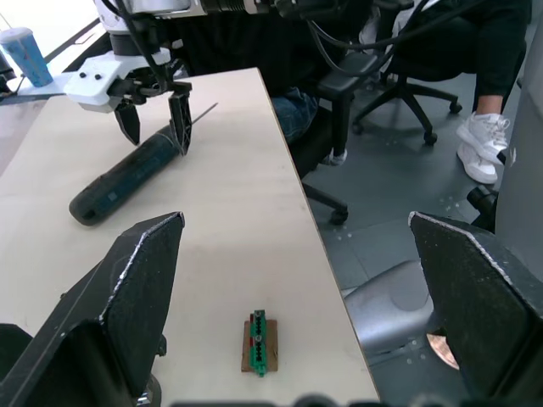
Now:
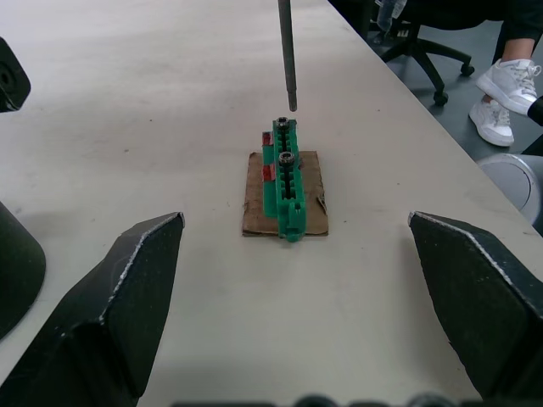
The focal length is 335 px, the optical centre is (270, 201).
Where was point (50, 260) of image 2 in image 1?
[163, 385]
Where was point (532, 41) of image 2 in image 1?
[500, 97]
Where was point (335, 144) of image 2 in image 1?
[286, 313]
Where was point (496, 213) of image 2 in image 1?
[352, 358]
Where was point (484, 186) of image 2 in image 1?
[351, 341]
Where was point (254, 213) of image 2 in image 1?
[246, 360]
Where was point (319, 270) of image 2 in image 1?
[272, 389]
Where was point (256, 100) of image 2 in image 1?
[249, 278]
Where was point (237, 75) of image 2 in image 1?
[239, 254]
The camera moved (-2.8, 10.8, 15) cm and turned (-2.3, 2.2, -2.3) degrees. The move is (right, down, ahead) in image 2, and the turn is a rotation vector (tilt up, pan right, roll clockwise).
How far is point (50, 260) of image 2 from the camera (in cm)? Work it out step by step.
Same point in image 1: (163, 385)
Lens distortion: small
Corrected for the turn = (163, 385) rotated by (2.3, -2.2, 2.3) degrees = (144, 366)
Parallax in y = 366 - 260 = 106 px
Pixels from centre = 366 - 201 = 165 px
Depth = (focal length * move down - pixels from centre * move ahead) / parallax = (335 * 10.8 - 165 * 15) / 106 = (3618 - 2475) / 106 = 1143 / 106 = 10.8 cm
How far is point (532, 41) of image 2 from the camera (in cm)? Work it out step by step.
Same point in image 1: (500, 97)
Lens distortion: small
Corrected for the turn = (500, 97) rotated by (2.3, -2.2, 2.3) degrees = (488, 94)
Parallax in y = 94 - 41 = 53 px
Pixels from centre = 94 - 201 = -107 px
Depth = (focal length * move down - pixels from centre * move ahead) / parallax = (335 * 10.8 - (-107) * 15) / 53 = (3618 - (-1605)) / 53 = 5223 / 53 = 98.5 cm
